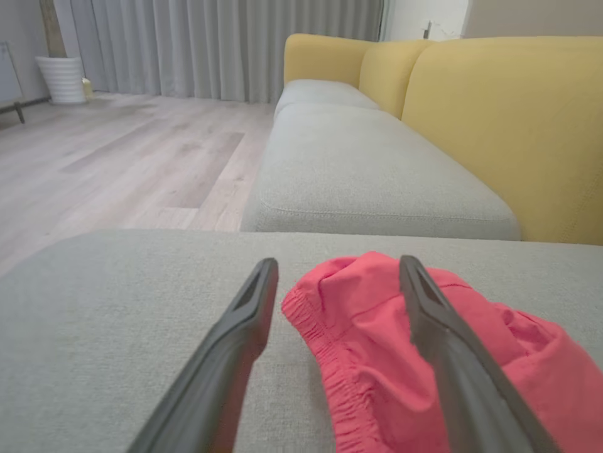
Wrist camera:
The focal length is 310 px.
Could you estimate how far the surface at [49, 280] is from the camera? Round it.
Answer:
About 33 cm from the camera.
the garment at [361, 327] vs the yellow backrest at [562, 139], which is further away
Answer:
I think the yellow backrest.
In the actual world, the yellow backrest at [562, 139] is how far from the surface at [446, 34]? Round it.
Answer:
About 153 cm.
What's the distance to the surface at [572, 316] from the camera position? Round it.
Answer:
It's roughly 27 cm from the lens.
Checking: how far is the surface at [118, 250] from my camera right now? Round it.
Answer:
Looks like 38 cm.
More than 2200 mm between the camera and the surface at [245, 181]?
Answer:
no
